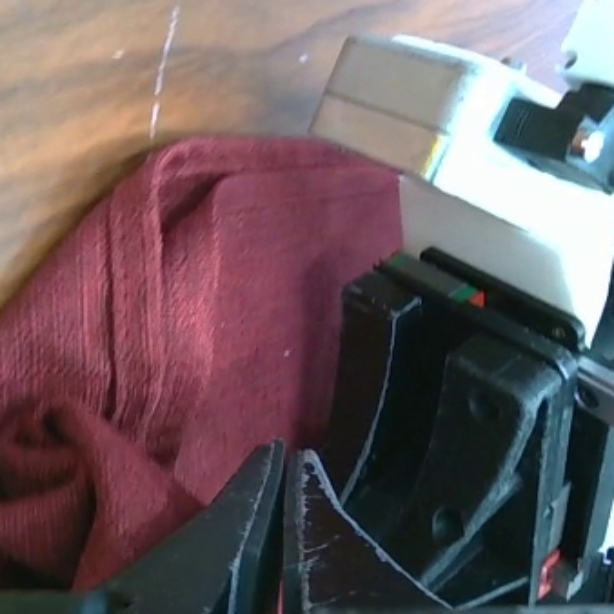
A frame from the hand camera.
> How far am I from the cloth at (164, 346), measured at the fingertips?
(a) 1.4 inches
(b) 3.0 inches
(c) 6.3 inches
a
